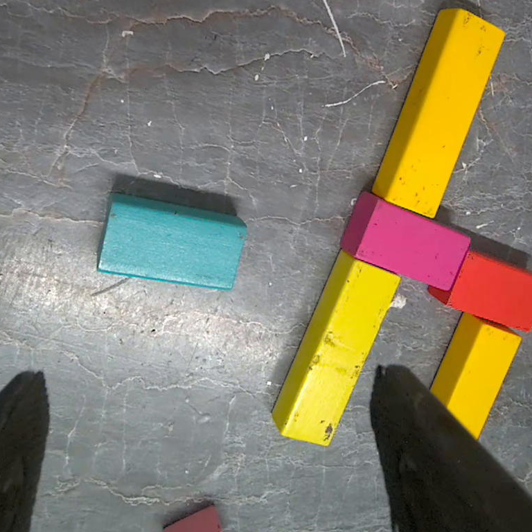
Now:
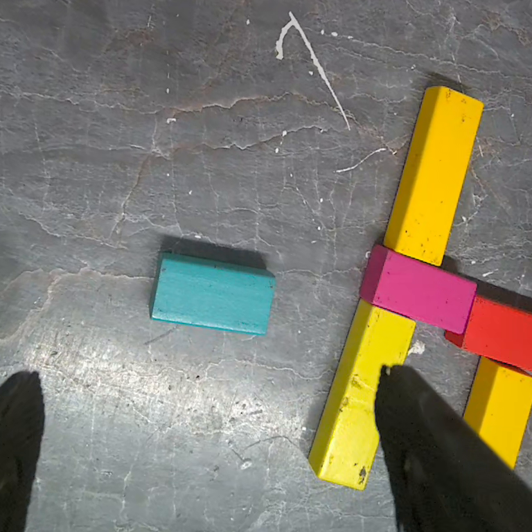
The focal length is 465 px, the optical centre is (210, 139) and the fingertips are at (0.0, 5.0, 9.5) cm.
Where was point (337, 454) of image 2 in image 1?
[302, 411]
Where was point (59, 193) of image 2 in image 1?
out of view
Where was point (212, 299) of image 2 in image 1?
[171, 250]
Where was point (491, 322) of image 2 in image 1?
[481, 279]
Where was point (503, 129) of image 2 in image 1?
[520, 65]
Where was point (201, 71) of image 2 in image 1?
out of view
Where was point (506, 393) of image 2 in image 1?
[486, 350]
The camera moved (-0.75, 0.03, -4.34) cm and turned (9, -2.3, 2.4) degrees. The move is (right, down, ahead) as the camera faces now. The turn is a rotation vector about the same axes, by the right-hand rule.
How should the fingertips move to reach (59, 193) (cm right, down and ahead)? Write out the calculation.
In image 1: out of view, so can't triangulate
Depth by eye ≈ 23.2 cm
Right of the camera ≈ -7.5 cm
Down from the camera ≈ 2.5 cm
From the fingertips = (right, down, depth) - fingertips = (-7.5, 2.5, 23.2) - (0.0, 5.0, 9.5) = (-7.5, -2.5, 13.7) cm
Between the fingers? no
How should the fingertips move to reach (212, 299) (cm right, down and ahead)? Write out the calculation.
In image 1: (171, 250)
Lens distortion: small, but non-square pixels can throw off triangulation
Depth by eye ≈ 23.2 cm
Right of the camera ≈ 0.1 cm
Down from the camera ≈ 7.5 cm
From the fingertips = (right, down, depth) - fingertips = (0.1, 7.5, 23.2) - (0.0, 5.0, 9.5) = (0.1, 2.5, 13.7) cm
Between the fingers? no
